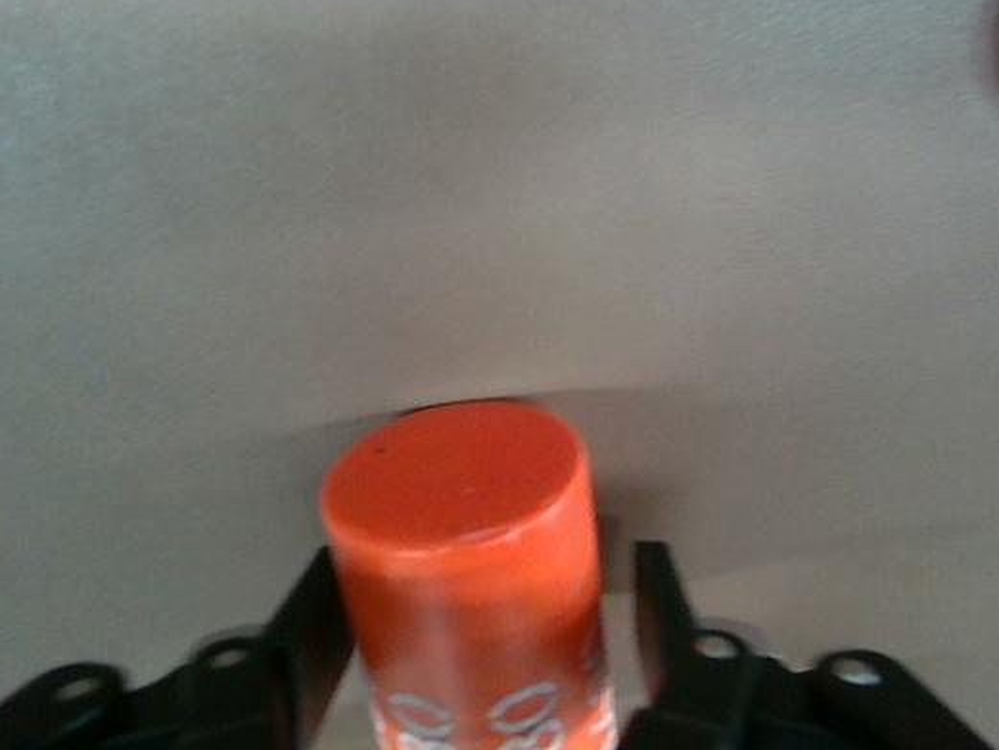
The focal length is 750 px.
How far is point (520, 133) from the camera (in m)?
0.130
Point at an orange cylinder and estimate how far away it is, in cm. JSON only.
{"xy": [457, 509], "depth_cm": 11.6}
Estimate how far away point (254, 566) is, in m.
0.155
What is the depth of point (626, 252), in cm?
13.9
